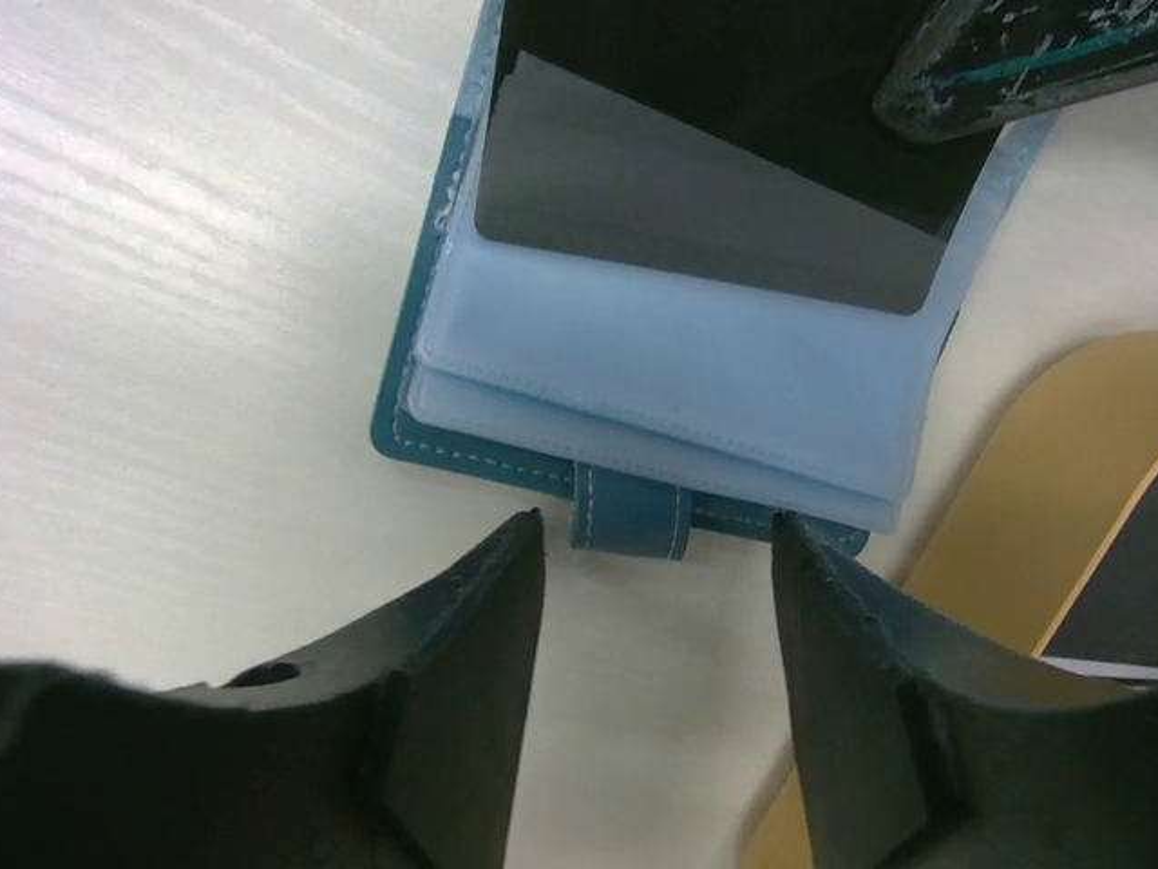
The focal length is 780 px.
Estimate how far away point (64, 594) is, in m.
0.132
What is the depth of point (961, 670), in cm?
7.5
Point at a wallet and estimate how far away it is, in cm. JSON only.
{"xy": [670, 397], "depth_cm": 13.7}
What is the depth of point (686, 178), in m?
0.127
